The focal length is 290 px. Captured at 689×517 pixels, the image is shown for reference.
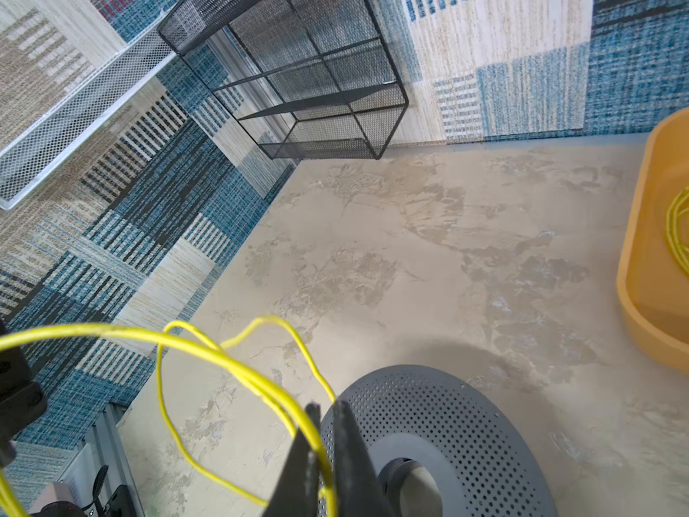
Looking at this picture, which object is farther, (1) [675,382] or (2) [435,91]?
(2) [435,91]

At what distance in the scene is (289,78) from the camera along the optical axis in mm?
623

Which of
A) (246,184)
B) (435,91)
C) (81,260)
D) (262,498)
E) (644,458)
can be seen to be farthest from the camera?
(246,184)

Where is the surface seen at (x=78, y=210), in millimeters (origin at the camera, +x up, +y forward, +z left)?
(85, 528, 509)

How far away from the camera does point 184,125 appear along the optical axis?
25.05 inches

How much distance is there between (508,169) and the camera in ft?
1.463

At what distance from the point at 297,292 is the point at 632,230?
0.427 m

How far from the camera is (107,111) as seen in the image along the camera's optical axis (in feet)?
1.577

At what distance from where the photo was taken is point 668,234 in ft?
0.980

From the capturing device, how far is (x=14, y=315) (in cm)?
49.2

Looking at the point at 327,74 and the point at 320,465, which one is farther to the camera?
the point at 327,74

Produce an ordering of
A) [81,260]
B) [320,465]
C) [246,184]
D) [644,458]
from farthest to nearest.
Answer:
[246,184], [81,260], [644,458], [320,465]

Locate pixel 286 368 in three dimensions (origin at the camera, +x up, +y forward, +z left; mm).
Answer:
(-156, 444, 90)

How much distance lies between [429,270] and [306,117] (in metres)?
0.470

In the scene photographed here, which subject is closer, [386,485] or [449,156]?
[386,485]

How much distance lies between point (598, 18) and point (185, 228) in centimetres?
76.4

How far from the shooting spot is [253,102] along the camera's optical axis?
724 mm

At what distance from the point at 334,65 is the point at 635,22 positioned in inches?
16.59

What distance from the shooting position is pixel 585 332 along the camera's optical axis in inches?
11.70

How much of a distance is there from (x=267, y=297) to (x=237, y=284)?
4.47 inches

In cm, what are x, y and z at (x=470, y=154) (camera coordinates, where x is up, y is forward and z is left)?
(16.2, 49.8, -20.7)

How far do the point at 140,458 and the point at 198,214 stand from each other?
0.470 metres

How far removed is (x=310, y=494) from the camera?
6.1cm
